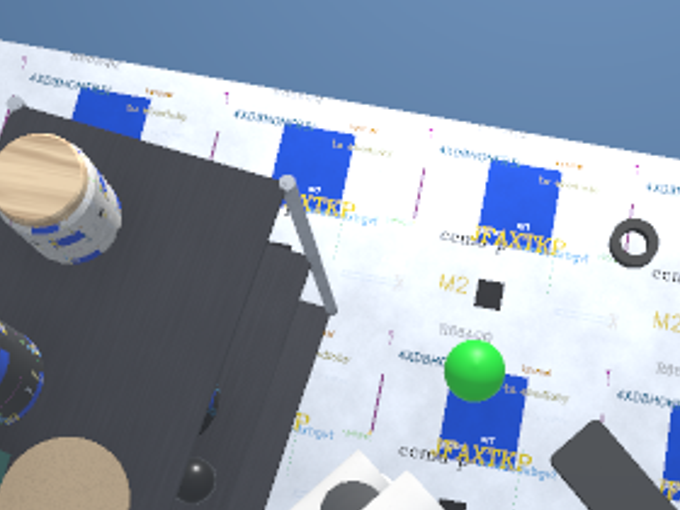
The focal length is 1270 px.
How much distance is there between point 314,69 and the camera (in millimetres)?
2288

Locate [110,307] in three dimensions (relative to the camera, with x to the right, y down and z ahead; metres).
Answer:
(-0.170, 0.038, 0.981)

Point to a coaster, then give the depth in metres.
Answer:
(61, 503), 0.942 metres

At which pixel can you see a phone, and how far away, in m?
(618, 494), 1.356 m

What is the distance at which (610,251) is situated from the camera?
1.428 meters

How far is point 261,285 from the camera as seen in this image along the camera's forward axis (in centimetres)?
121.0

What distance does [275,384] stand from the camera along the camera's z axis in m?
1.414

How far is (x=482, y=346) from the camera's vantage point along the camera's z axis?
4.456 ft

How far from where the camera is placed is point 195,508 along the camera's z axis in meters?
1.162

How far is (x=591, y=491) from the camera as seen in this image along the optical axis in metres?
1.359

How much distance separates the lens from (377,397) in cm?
141.0
